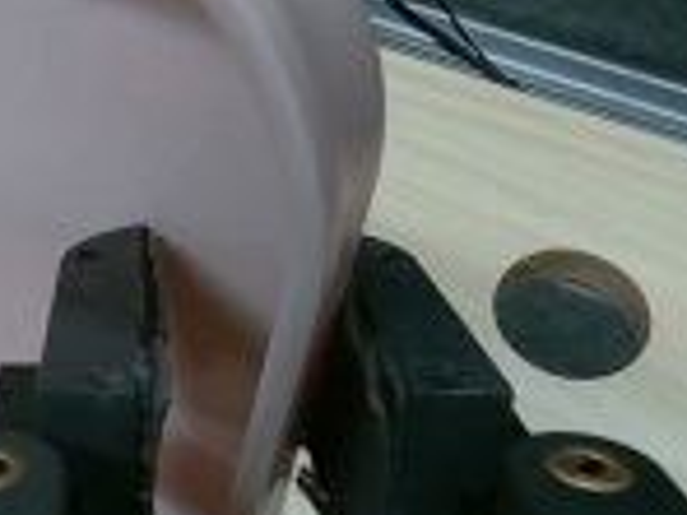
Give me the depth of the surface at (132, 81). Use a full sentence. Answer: From the lens, the surface at (132, 81) is about 108 millimetres away.
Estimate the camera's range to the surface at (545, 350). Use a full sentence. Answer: The distance between the lens and the surface at (545, 350) is 356 millimetres.
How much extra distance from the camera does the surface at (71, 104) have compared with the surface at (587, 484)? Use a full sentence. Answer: Subtracting the depth of the surface at (587, 484) from that of the surface at (71, 104) gives 45 millimetres.
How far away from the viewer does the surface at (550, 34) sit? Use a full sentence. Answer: The z-distance from the camera to the surface at (550, 34) is 1287 millimetres.
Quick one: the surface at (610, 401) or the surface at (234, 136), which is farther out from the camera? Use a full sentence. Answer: When the surface at (234, 136) and the surface at (610, 401) are compared by camera distance, the farther is the surface at (610, 401).
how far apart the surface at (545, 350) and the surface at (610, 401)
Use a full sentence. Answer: The actual distance between the surface at (545, 350) and the surface at (610, 401) is close to 27 millimetres.
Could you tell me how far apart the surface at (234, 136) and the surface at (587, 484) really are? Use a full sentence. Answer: The segment joining the surface at (234, 136) and the surface at (587, 484) has a length of 46 millimetres.
